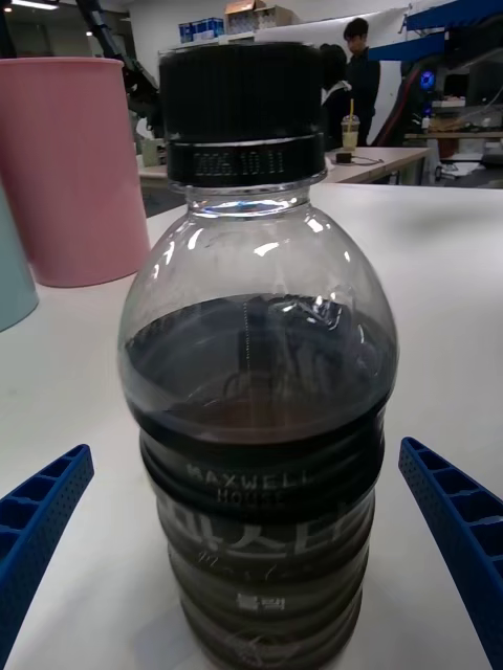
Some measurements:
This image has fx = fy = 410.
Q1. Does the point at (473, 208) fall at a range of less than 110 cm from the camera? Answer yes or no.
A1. Yes.

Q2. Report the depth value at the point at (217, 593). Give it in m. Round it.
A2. 0.12 m from the camera.

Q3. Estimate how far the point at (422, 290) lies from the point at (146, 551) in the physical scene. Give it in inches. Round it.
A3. Roughly 13 in.

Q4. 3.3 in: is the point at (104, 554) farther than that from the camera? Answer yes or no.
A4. Yes.

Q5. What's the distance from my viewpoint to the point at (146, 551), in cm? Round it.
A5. 18 cm, roughly.

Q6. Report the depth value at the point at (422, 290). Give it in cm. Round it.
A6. Its depth is about 41 cm.

